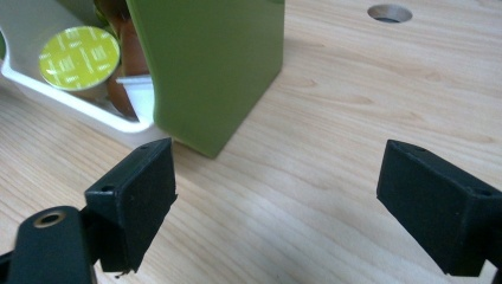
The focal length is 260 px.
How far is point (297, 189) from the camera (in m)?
0.166
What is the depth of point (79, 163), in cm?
19.0
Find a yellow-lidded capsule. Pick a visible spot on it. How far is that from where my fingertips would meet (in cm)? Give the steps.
Where the fingertips would meet: pixel (270, 156), depth ~ 11.2 cm
Yellow-lidded capsule: pixel (79, 57), depth ~ 17.9 cm
Ahead = object depth - fingertip depth = 17.9 - 11.2 = 6.7 cm
Right of the fingertips ~ -12.8 cm
Down from the fingertips ~ -6.6 cm
Straight-line distance = sqrt(ahead**2 + right**2 + down**2) = sqrt(6.7**2 + (-12.8)**2 + (-6.6)**2) = 15.9 cm
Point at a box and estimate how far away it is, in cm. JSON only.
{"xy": [214, 65], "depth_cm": 14.3}
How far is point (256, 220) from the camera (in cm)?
15.5
